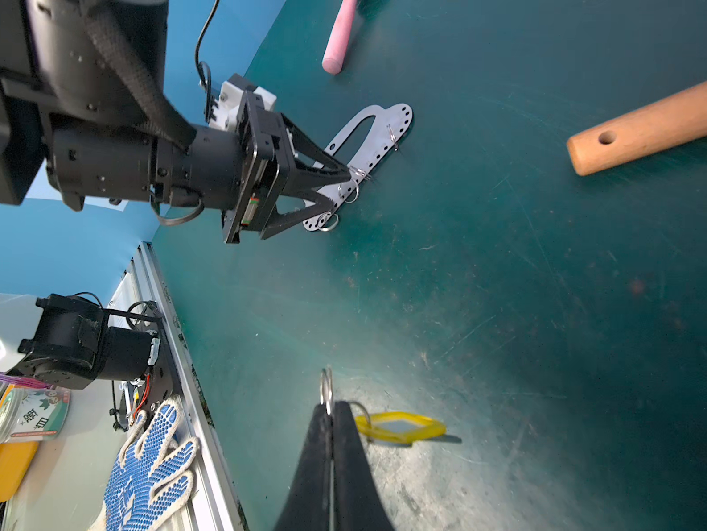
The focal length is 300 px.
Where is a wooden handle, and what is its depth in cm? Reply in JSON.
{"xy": [647, 121], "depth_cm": 15.0}
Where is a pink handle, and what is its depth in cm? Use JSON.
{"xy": [339, 41], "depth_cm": 37.3}
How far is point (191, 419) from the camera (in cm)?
33.7
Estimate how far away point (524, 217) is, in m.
0.190
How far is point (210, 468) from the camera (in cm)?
28.9
